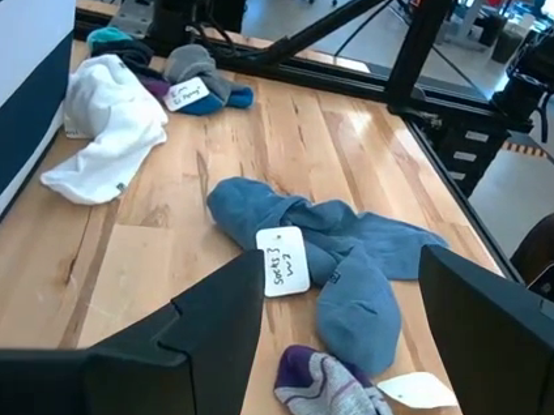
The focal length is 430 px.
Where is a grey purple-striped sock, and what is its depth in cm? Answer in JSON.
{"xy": [329, 396], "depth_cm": 23.2}
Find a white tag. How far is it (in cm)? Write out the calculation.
Location: (286, 279)
Edges: (277, 228), (288, 294)
Apparent size = sqrt((288 - 277)^2 + (294 - 228)^2) = 67 px
True size ≈ 4.9 cm
Depth = focal length * true size / apparent size = 430 * 4.9 / 67 = 31.4 cm
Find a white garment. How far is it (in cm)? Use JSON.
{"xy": [113, 110], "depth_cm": 38.3}
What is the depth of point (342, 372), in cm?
24.1
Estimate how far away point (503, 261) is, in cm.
44.0
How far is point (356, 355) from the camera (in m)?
0.278
